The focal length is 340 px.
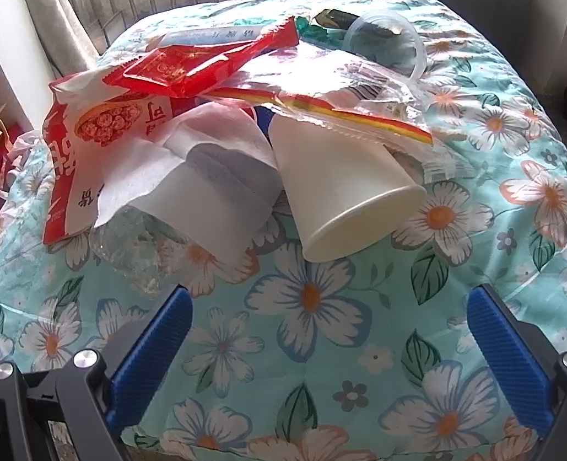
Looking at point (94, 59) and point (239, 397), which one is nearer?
point (239, 397)

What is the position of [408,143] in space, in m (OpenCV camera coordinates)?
(0.064, -0.044, 0.161)

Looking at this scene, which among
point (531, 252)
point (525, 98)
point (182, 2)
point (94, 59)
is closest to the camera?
point (531, 252)

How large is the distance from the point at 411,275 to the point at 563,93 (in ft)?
4.991

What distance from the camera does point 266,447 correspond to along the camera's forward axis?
16.1 centimetres

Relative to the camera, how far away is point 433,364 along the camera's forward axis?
0.549 ft

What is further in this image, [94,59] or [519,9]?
[94,59]

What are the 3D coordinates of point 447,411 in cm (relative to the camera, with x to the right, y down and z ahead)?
(8.6, 10.3, 15.3)

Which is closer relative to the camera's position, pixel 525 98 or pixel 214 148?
pixel 214 148

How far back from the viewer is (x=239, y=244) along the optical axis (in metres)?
0.204

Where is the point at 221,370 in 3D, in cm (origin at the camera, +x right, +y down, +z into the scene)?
(-3.7, 8.0, 18.0)

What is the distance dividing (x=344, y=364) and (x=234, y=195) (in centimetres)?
11.4

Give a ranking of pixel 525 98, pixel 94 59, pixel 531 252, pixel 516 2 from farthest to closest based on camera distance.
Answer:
pixel 94 59, pixel 516 2, pixel 525 98, pixel 531 252

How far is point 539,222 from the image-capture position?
194mm

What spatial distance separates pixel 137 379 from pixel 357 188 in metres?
0.123

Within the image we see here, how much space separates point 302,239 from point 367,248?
2.16 inches

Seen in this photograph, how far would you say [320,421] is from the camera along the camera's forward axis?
0.162m

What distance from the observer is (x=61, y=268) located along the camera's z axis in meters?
0.228

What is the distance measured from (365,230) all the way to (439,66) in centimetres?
24.4

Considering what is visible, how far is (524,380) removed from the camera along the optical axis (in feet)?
0.213

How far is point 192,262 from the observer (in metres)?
0.217

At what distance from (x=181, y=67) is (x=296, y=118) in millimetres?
107

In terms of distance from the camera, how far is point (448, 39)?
0.333 meters
